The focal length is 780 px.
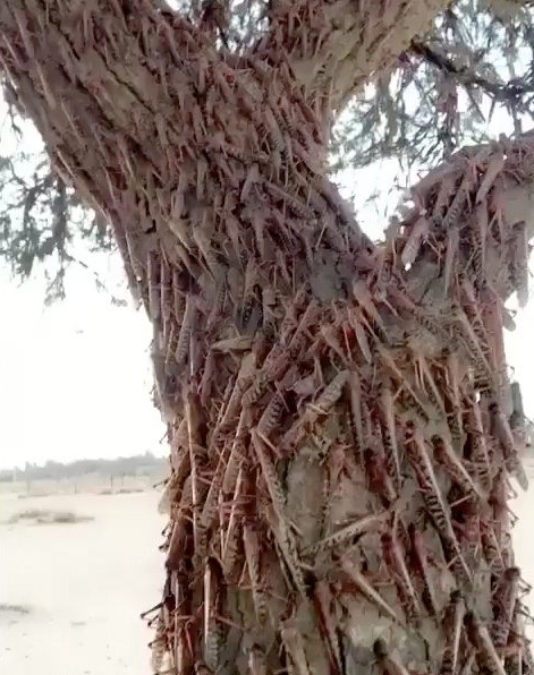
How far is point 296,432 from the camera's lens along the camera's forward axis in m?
0.61

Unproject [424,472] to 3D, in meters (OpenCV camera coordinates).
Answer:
(0.12, 0.11, 0.61)

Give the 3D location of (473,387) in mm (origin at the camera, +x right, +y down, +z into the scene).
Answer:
(173, 42, 651)

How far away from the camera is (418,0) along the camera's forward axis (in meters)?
0.79

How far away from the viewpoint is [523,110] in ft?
3.28

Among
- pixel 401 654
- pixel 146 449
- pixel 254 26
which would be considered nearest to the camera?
pixel 401 654

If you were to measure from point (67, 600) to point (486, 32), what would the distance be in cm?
102

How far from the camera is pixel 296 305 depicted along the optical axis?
65 cm

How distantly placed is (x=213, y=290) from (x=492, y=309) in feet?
0.80

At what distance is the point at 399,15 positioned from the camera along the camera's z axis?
0.79 metres

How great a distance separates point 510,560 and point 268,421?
24cm

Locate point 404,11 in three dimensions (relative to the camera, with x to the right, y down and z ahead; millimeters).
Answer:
(139, -329, 785)

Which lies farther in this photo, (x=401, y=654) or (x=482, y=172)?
(x=482, y=172)

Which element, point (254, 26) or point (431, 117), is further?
point (431, 117)

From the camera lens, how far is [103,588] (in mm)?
1136

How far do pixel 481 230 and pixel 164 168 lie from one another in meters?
0.29

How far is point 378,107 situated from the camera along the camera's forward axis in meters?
1.15

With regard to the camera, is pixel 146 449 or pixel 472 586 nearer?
pixel 472 586

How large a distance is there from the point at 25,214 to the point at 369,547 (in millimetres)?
672

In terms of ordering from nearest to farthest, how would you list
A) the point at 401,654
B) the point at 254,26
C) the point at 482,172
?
the point at 401,654 < the point at 482,172 < the point at 254,26

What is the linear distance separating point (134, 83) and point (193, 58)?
2.4 inches

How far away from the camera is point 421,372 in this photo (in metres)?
0.63

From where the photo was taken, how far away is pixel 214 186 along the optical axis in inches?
27.6
